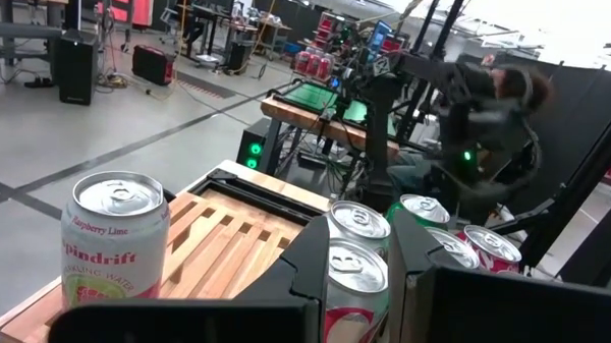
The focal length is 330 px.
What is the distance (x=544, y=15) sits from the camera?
4.28 m

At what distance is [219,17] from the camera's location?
17.550 ft

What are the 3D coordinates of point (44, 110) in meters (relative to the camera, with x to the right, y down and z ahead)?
(-2.228, -0.520, 2.773)

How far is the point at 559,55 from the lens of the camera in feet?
13.67

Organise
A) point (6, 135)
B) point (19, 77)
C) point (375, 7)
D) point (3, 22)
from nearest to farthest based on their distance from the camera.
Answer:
point (6, 135), point (3, 22), point (19, 77), point (375, 7)

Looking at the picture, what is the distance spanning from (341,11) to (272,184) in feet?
16.64

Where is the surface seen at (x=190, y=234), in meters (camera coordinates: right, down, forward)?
(-0.137, 0.076, 0.393)

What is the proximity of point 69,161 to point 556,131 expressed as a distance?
4.17m

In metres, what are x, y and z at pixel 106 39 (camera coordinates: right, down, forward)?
(-2.611, -1.735, 4.285)

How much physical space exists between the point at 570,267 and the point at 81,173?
382.8cm

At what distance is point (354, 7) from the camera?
5155mm

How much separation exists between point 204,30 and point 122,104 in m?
2.67

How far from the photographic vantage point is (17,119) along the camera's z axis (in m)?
2.53

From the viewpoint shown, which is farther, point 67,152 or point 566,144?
point 566,144

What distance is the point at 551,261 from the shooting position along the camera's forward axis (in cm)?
302.9

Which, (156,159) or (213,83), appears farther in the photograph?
(213,83)

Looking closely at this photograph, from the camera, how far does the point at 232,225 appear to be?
0.43 meters

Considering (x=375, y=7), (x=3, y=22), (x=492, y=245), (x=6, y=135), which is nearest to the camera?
(x=492, y=245)

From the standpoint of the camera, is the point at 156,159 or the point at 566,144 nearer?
the point at 156,159

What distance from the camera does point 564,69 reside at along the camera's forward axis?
11.385ft

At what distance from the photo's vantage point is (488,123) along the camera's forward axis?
0.49m

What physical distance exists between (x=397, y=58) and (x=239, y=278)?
22.47 inches

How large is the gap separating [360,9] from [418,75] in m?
5.10
